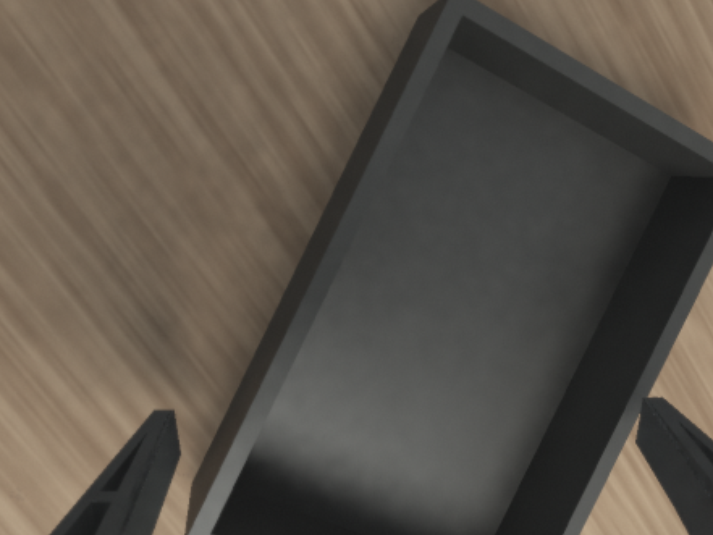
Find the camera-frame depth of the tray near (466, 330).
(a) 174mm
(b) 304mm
(a)

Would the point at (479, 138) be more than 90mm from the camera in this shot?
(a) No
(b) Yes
(b)

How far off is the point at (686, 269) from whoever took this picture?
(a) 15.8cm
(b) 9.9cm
(a)

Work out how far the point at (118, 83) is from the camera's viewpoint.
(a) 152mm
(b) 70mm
(a)

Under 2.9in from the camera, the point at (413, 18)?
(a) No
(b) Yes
(a)

